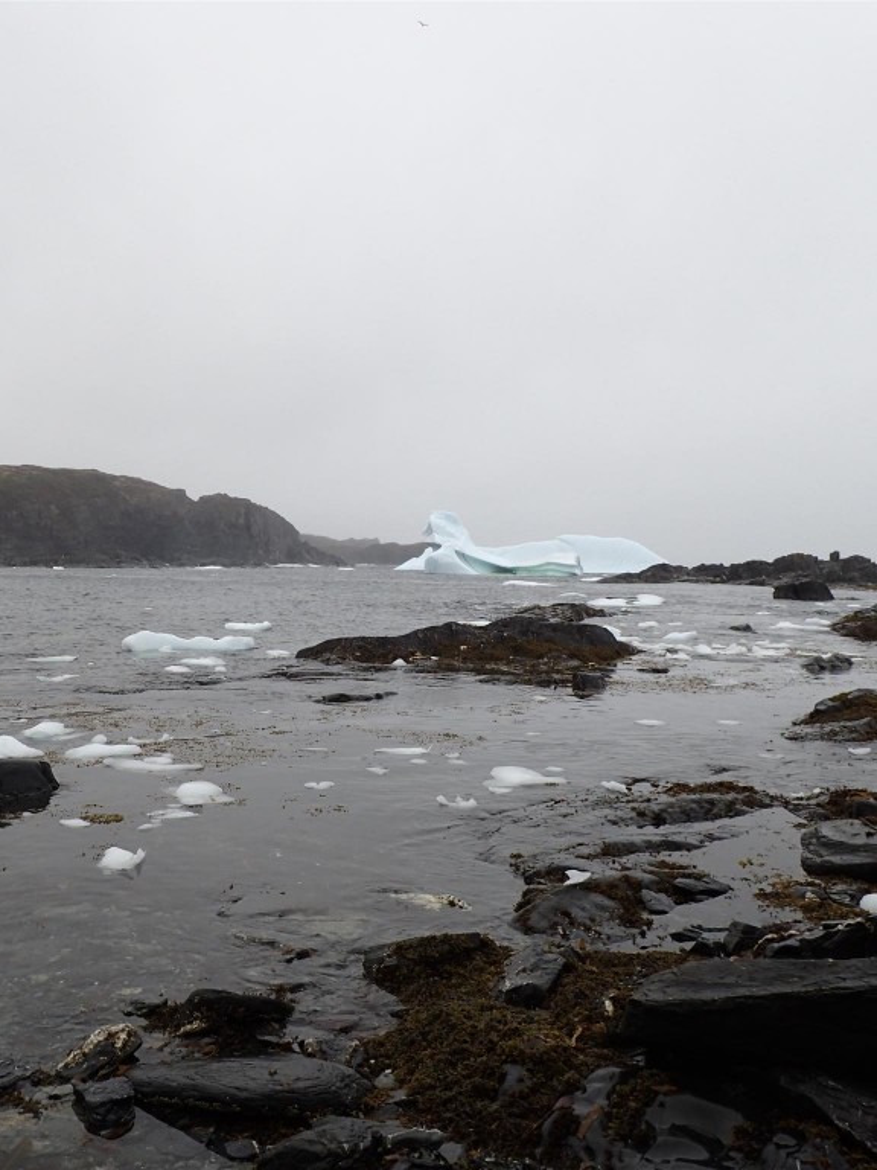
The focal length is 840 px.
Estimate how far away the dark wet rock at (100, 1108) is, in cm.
377.5
